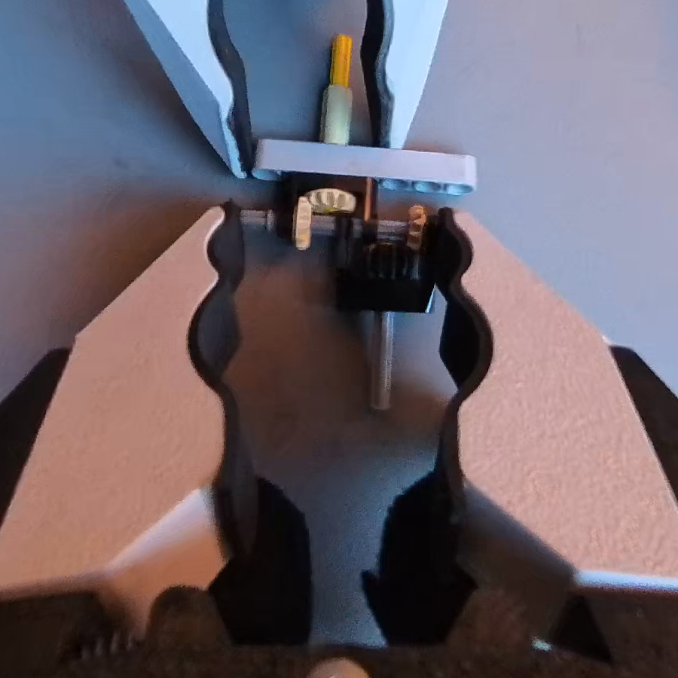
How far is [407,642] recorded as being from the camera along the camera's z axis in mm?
148

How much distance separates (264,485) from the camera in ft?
0.493

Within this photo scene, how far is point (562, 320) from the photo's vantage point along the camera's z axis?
0.319ft

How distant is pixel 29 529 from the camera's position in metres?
0.070

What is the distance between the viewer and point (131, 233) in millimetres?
154

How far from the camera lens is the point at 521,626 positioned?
6.0 centimetres

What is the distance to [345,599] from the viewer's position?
149 millimetres

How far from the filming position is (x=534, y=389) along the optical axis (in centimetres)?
8.5

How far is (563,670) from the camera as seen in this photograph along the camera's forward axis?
2.13 inches

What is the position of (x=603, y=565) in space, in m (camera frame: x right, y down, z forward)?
(0.028, 0.023, 0.065)
